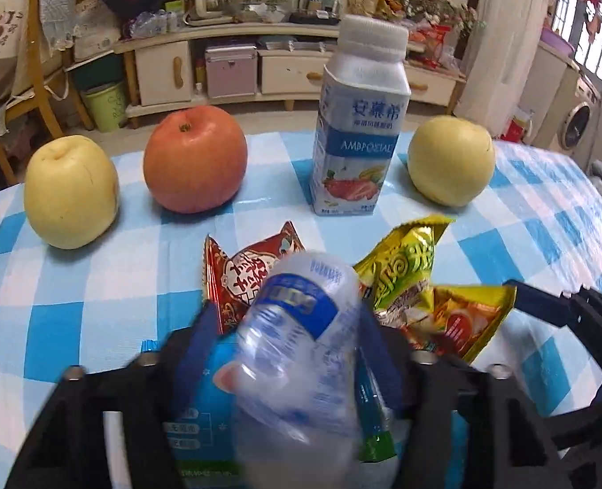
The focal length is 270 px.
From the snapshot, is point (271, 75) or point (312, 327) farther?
point (271, 75)

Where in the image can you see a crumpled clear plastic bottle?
(301, 368)

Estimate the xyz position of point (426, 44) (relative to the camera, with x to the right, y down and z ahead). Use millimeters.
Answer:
(667, -1024, 1014)

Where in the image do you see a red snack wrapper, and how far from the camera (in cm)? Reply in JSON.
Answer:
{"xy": [244, 270], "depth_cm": 13.4}

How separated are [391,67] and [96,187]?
0.193m

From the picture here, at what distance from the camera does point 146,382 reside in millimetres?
61

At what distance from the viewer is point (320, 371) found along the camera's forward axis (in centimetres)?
8.9

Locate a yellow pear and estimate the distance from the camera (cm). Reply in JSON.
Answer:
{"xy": [71, 193], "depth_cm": 12.2}

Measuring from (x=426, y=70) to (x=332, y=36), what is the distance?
0.542m

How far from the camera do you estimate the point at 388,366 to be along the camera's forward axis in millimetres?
79

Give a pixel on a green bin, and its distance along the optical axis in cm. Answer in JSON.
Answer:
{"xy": [104, 104], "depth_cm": 93.1}

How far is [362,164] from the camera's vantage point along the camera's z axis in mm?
165

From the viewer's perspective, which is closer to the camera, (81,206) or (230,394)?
(230,394)

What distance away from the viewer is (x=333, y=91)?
13.3 centimetres

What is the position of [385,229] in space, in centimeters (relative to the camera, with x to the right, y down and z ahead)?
(6.3, -1.1, 19.7)

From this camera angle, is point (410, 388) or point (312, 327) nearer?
point (410, 388)

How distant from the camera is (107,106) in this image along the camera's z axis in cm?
94.5

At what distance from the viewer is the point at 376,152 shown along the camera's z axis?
0.159 metres

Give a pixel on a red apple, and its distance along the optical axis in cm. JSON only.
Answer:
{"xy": [195, 160], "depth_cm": 15.1}

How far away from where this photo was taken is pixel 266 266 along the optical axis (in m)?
0.138

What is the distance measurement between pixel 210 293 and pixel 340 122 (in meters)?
0.117

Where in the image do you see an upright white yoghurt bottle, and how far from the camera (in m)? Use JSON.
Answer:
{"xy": [357, 129], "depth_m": 0.145}

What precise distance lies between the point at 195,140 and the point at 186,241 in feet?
0.222
